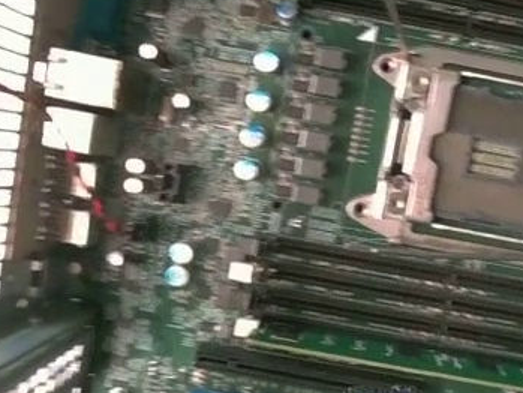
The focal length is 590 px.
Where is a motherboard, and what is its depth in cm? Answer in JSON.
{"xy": [450, 153], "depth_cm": 22.7}
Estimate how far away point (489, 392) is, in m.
0.24
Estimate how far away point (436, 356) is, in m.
0.23
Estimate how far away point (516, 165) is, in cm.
22.7
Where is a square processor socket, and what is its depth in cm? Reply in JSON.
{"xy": [496, 153], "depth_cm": 22.7}
